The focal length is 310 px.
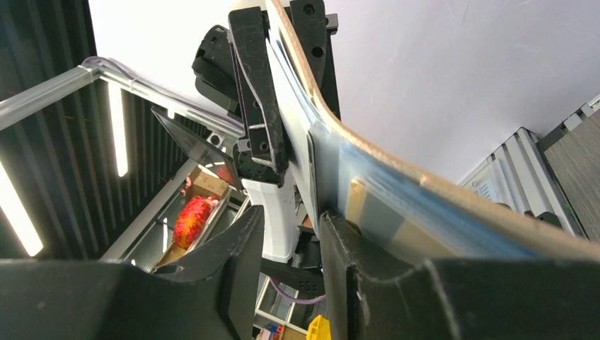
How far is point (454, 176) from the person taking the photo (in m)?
0.694

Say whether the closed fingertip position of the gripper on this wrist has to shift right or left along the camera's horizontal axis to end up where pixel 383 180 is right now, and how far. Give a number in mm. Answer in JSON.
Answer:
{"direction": "right", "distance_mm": 28}

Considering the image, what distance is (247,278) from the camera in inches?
3.54

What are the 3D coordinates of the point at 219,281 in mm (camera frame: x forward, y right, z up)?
(60, -15, -21)

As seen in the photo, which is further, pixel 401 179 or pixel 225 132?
pixel 225 132

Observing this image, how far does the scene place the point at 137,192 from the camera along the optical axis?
3910mm

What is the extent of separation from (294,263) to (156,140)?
380.8cm

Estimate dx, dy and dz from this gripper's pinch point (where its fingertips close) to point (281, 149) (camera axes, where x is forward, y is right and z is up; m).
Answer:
(-0.001, -0.004, 0.030)

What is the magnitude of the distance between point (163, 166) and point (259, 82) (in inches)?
176.05

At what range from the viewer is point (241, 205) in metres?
4.498

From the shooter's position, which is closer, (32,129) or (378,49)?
(378,49)

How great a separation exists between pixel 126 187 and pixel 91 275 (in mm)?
4077

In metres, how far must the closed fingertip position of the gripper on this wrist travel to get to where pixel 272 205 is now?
0.250

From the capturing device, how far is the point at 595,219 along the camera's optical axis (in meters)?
0.373

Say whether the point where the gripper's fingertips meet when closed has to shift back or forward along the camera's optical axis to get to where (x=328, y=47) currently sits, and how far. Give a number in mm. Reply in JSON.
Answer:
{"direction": "forward", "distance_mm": 47}

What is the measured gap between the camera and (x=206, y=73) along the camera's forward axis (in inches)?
11.42

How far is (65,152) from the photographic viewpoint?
243.4 cm

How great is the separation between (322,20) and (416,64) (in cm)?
43.2

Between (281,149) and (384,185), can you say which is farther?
(281,149)

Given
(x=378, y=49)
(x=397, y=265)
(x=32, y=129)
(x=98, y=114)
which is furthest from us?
(x=98, y=114)

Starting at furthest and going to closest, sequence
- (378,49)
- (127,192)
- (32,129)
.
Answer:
(127,192), (32,129), (378,49)

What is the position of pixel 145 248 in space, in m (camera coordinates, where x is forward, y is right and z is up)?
(4.022, -1.994, -0.983)

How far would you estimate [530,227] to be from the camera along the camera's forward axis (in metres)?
0.061

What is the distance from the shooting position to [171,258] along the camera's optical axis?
3690 millimetres

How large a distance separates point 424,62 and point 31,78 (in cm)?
232.3

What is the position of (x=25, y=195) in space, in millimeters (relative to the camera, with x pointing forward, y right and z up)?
(2252, -2013, -164)

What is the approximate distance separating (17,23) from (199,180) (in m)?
2.762
